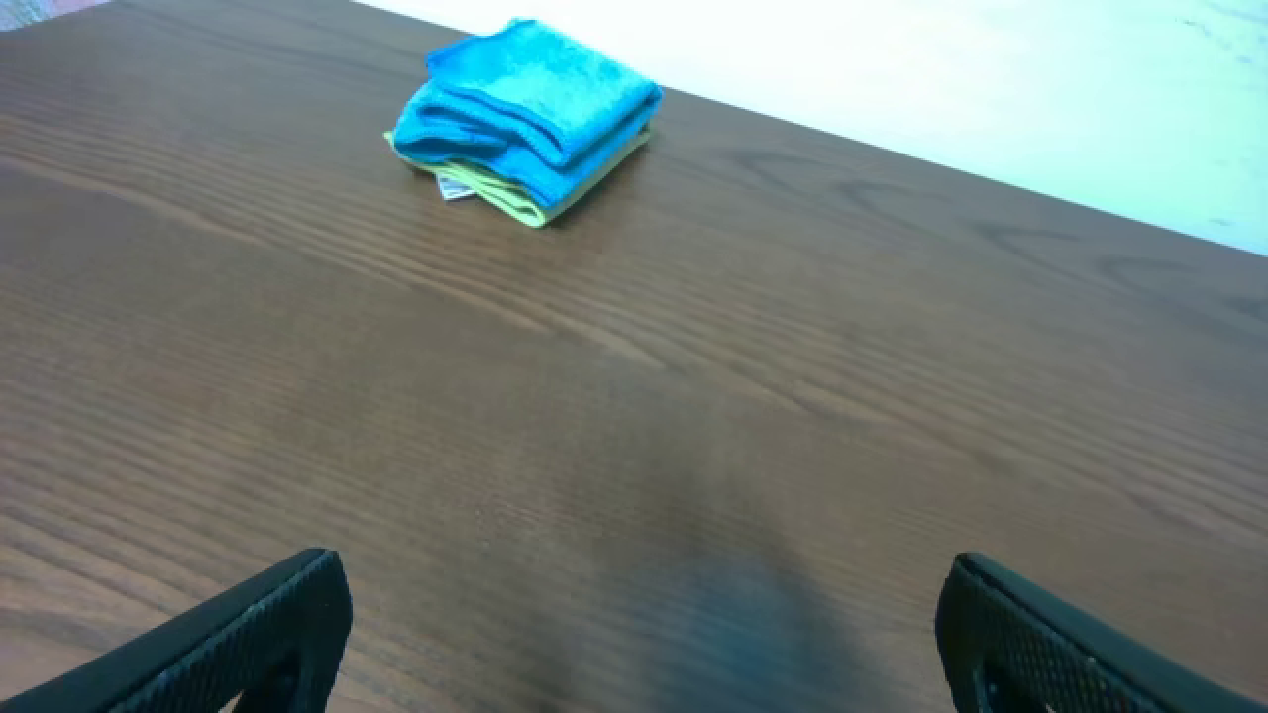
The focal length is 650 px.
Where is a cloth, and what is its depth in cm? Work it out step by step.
Position in the image: (529, 107)
Edges: (430, 70), (609, 159)
Size in the image = sqrt((609 - 430)^2 + (159 - 70)^2) = 200 px
True size: about 11.4 cm
Depth = focal length * true size / size in the image = 650 * 11.4 / 200 = 37.0 cm
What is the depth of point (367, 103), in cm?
46.2
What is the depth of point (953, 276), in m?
0.435
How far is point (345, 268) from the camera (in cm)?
33.5
